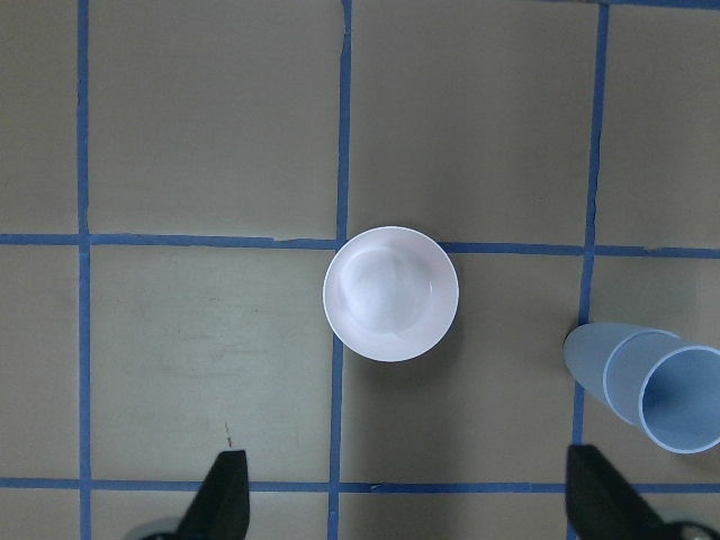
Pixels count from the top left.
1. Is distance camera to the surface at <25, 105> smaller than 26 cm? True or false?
False.
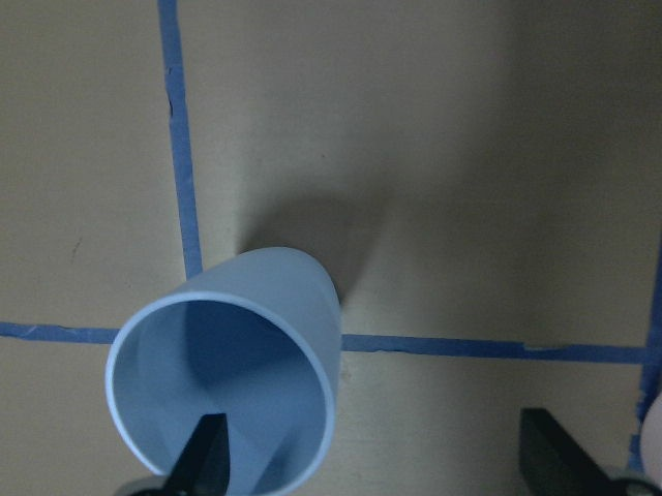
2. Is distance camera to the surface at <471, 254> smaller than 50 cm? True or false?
True.
